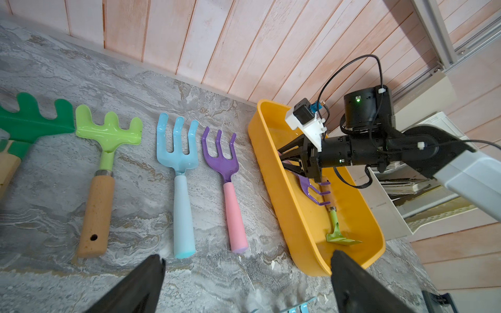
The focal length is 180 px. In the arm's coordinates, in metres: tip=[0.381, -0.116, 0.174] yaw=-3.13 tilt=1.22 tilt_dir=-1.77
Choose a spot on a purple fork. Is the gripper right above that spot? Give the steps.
Purple fork: pixel (223, 165)
Going straight down, the gripper lands at: (175, 289)
Gap right in the image ≈ 0.038 m
Gap up in the image ≈ 0.178 m
Image right, in the arm's axes = (cos(yaw), sin(yaw)) = (cos(-3.13), sin(-3.13)) = (-1.000, -0.012)
Image up, in the arm's axes = (-sin(yaw), cos(yaw)) = (0.012, -1.000)
Move = gap right × image right + gap up × image up = 0.038 × (-1.000, -0.012) + 0.178 × (0.012, -1.000) = (-0.036, -0.178) m
New position = tip + move = (0.381, -0.116) + (-0.036, -0.178) = (0.345, -0.294) m
Distance to move = √((-0.036)² + (-0.178)²) = 0.182 m
Lined up (within 0.02 m)? 0.182 ≥ 0.02, so no
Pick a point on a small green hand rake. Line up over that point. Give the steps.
Small green hand rake: pixel (108, 134)
Going straight down, the gripper lands at: (175, 289)
Gap right in the image ≈ -0.133 m
Gap up in the image ≈ 0.156 m
Image right, in the arm's axes = (cos(yaw), sin(yaw)) = (cos(-3.13), sin(-3.13)) = (-1.000, -0.012)
Image up, in the arm's axes = (-sin(yaw), cos(yaw)) = (0.012, -1.000)
Move = gap right × image right + gap up × image up = -0.133 × (-1.000, -0.012) + 0.156 × (0.012, -1.000) = (0.135, -0.154) m
New position = tip + move = (0.381, -0.116) + (0.135, -0.154) = (0.516, -0.270) m
Distance to move = √(0.135² + (-0.154)²) = 0.205 m
Lined up already (within 0.02 m)? 0.205 ≥ 0.02, so no
